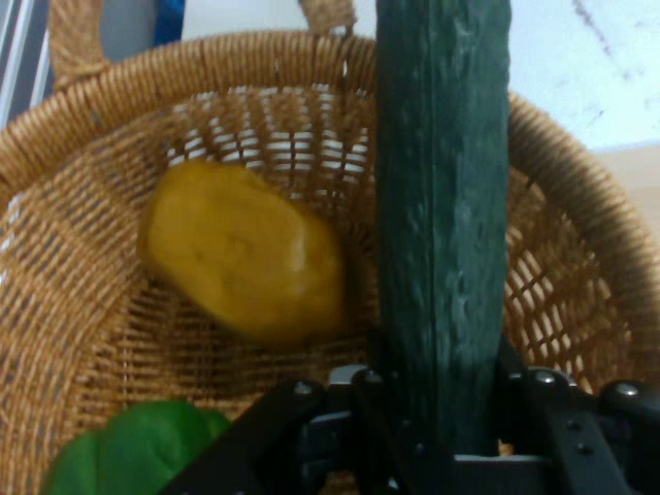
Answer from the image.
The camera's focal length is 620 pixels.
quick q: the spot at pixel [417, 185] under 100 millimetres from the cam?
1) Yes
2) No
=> 2
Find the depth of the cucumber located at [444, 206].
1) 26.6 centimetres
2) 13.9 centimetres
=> 2
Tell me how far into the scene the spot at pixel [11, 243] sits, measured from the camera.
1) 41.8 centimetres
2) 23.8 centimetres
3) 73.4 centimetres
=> 2
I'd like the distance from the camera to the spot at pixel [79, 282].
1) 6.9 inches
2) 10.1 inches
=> 2
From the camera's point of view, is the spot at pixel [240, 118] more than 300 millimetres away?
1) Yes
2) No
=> 2
